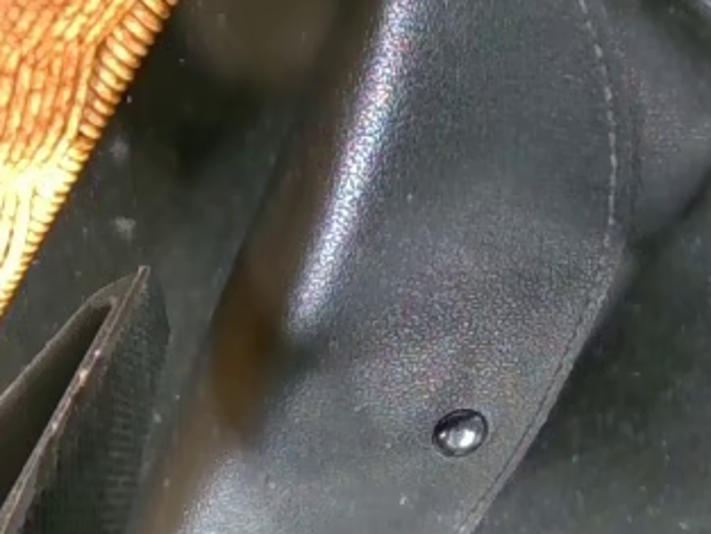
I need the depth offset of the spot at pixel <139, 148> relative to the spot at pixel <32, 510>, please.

about 79 millimetres

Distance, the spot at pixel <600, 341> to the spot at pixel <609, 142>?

about 55 millimetres

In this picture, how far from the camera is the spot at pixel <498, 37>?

about 96 millimetres

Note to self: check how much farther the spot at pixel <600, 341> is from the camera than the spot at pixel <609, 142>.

about 43 millimetres

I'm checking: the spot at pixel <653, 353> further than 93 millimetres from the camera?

yes

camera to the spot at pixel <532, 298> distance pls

about 112 millimetres

